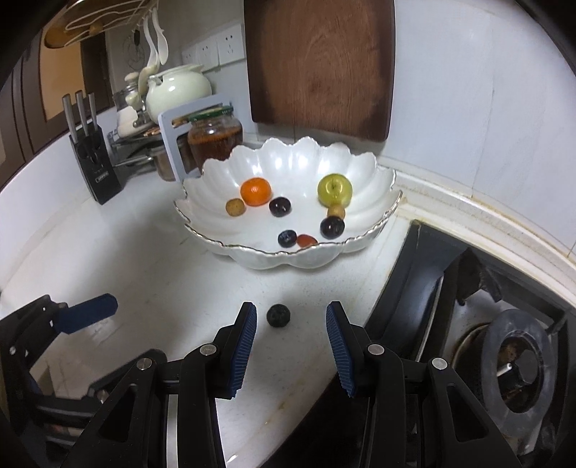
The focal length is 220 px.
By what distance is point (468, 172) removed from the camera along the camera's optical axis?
0.238 metres

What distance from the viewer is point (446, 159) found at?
0.253 metres

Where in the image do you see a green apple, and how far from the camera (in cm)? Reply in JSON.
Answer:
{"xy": [335, 189], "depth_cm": 27.6}

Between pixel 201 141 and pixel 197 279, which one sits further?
pixel 201 141

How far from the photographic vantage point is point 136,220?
34.7 centimetres

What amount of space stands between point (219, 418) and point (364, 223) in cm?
25.6

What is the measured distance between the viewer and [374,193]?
28.4 centimetres

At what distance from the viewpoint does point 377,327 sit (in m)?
0.181

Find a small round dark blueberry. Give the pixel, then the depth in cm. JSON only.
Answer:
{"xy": [277, 315], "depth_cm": 18.9}

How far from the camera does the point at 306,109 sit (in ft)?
1.030

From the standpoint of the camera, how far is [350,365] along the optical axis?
0.234ft

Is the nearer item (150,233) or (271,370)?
(271,370)

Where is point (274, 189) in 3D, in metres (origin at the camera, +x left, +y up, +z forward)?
(0.028, 0.095, 0.353)

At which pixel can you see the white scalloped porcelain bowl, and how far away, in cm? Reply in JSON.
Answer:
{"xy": [374, 172], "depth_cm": 29.2}

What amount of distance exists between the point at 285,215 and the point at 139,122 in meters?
0.481

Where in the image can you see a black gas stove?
(504, 341)

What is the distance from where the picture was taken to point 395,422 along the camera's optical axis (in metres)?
0.042

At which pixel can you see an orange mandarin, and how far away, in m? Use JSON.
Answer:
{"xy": [256, 191], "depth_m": 0.304}

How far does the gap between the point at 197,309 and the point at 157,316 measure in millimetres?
52

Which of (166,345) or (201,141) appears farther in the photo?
(201,141)

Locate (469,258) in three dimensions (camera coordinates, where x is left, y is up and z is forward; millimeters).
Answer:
(-165, -10, 157)

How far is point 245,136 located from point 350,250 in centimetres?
41.0
